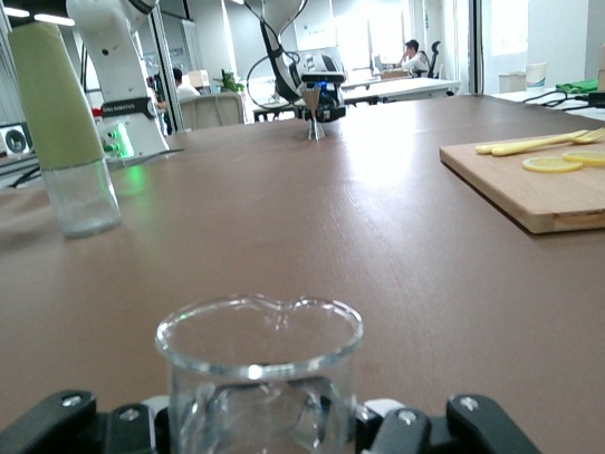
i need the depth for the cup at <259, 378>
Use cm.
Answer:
Roughly 11.7 cm from the viewpoint.
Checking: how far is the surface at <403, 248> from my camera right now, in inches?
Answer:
Its depth is about 13.9 in.
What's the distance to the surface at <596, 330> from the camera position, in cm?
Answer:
Estimated at 22.0 cm.
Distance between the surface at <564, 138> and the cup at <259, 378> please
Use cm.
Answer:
roughly 57.2 cm
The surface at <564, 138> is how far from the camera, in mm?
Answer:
Somewhere near 544 mm.
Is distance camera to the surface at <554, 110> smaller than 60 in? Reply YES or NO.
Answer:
YES
